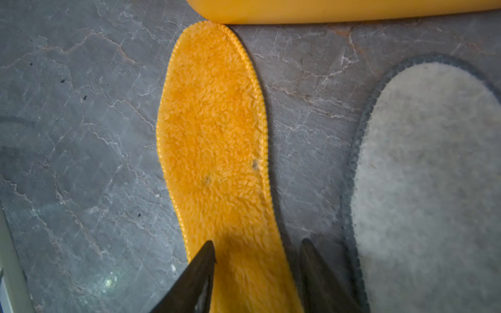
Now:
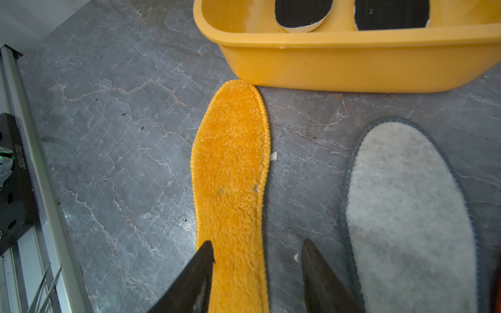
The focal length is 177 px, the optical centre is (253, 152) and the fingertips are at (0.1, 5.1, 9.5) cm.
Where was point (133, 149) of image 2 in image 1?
[75, 125]
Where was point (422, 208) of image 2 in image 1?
[471, 196]
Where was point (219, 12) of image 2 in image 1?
out of view
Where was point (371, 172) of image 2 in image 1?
[392, 143]
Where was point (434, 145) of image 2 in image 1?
[496, 95]
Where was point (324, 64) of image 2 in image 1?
out of view
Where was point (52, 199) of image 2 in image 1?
out of view
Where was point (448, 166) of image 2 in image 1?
out of view
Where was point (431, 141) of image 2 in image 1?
[492, 89]
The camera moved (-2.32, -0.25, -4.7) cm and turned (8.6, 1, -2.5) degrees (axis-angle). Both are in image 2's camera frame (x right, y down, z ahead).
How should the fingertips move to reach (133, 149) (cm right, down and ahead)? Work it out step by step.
In image 1: (75, 125)
Lens distortion: small
With the camera's turn undone = (75, 125) rotated by (-8.6, -1, 2.5) degrees = (72, 144)
Parallax in x = 72 - 133 = -61 px
Pixels from centre = 72 - 253 = -181 px
Depth = (focal length * move right - pixels from centre * move ahead) / parallax = (177 * (-2.32) - (-181) * (-4.7)) / (-61) = (-410.64 - 850.7) / (-61) = -1261.34 / (-61) = 20.7 cm
Right of the camera ~ -14.2 cm
Down from the camera ~ -0.3 cm
From the fingertips = (right, down, depth) - fingertips = (-14.2, -0.3, 20.7) - (0.1, 5.1, 9.5) = (-14.3, -5.4, 11.2) cm
Between the fingers? no
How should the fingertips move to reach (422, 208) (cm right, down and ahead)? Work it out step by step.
In image 1: (471, 196)
Lens distortion: small
With the camera's turn undone = (471, 196) rotated by (-8.6, -1, 2.5) degrees = (472, 234)
Parallax in x = 472 - 422 = 50 px
Pixels from centre = 472 - 253 = 219 px
Depth = (focal length * move right - pixels from centre * move ahead) / parallax = (177 * (-2.32) - 219 * (-4.7)) / 50 = (-410.64 - (-1029.3)) / 50 = 618.66 / 50 = 12.4 cm
Right of the camera = (x - centre x) * depth / focal length = (422 - 253) * 12.4 / 177 = 11.8 cm
Down from the camera = (y - centre y) * depth / focal length = (208 - 152) * 12.4 / 177 = 3.9 cm
From the fingertips = (right, down, depth) - fingertips = (11.8, 3.9, 12.4) - (0.1, 5.1, 9.5) = (11.7, -1.2, 2.9) cm
Between the fingers? no
